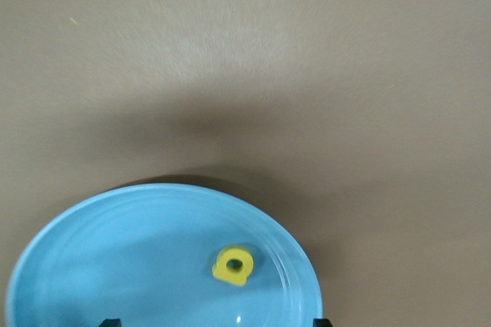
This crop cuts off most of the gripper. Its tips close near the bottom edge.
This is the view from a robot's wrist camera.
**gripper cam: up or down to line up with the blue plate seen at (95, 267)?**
up

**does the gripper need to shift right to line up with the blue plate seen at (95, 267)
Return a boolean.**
false

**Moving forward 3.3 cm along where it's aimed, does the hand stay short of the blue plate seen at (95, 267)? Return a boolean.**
true

